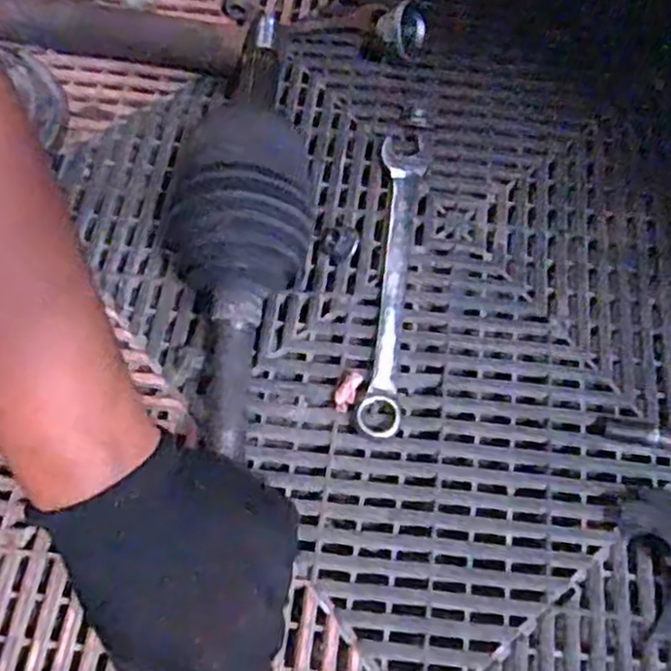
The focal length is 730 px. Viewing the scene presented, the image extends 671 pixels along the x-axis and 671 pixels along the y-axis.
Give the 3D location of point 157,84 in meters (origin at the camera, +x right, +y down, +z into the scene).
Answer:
(-0.125, -0.177, 0.516)

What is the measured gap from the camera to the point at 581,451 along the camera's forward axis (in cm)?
41.3

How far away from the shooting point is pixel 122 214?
483 millimetres

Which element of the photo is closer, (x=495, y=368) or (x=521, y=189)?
(x=495, y=368)

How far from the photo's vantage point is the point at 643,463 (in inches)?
16.13

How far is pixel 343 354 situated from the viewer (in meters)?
0.441

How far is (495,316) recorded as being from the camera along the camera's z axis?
443 millimetres

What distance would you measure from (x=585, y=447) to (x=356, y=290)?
0.536 ft

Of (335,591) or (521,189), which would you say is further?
(521,189)

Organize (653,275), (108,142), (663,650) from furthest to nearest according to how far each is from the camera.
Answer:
(108,142)
(653,275)
(663,650)

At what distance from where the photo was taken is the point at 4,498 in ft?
1.367

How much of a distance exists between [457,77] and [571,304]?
18.8 centimetres

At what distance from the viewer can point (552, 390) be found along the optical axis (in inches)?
16.70

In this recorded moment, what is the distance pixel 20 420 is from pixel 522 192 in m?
0.332

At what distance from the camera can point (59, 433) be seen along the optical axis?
291 millimetres

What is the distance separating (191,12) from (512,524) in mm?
417

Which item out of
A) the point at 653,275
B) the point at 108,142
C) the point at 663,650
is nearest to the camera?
the point at 663,650

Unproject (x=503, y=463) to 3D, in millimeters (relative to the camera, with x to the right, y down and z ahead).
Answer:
(95, 71, 414)

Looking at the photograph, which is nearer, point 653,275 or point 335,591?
point 335,591

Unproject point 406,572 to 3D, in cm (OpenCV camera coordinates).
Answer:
(3.8, 12.4, 39.7)

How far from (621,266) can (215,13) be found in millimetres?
341

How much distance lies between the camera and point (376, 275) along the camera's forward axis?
0.458 meters

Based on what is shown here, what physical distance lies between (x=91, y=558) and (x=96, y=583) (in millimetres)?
11
